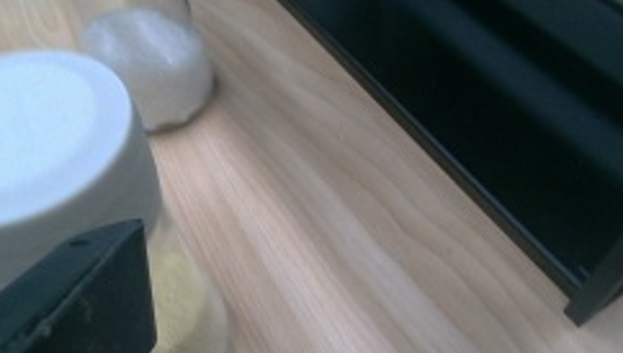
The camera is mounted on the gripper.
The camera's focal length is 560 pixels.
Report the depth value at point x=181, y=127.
12.7 inches
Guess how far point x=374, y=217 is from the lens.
11.2 inches
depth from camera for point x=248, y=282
10.3 inches
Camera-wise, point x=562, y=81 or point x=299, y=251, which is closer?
Point x=299, y=251
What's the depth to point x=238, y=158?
12.2 inches
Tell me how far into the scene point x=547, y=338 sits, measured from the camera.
9.5 inches
